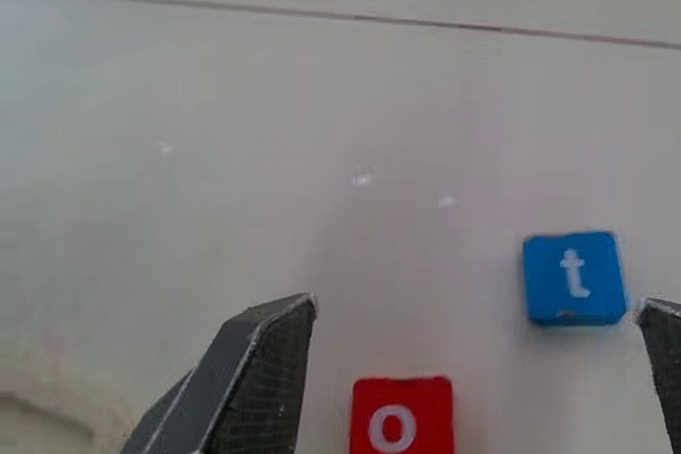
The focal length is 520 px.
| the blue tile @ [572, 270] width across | 3.2 centimetres |
